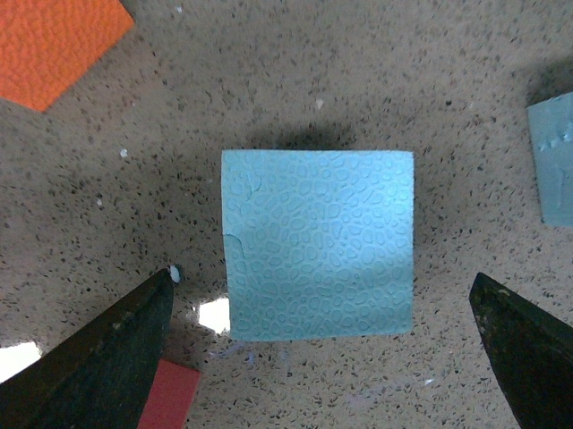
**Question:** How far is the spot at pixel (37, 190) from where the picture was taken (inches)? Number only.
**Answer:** 6.2

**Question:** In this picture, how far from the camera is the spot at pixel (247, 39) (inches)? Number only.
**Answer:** 6.4

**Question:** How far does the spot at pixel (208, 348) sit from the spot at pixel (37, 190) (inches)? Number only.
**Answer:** 4.1

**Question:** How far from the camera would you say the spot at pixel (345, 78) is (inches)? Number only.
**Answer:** 6.6

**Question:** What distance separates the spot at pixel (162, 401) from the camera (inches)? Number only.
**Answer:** 6.1

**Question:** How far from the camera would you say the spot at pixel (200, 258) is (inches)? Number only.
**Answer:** 6.5

